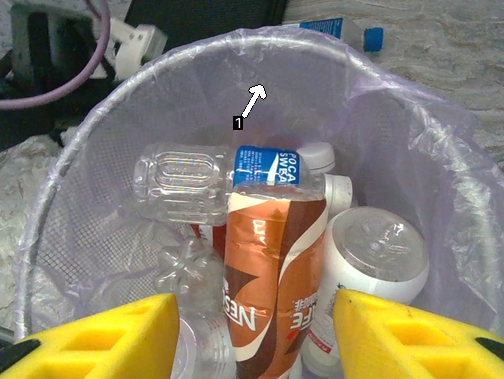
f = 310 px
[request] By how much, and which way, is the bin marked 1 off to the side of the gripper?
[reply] Right by 4 millimeters.
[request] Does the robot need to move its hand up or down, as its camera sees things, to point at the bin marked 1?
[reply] Up.
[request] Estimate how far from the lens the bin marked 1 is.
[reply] ~201 millimeters.
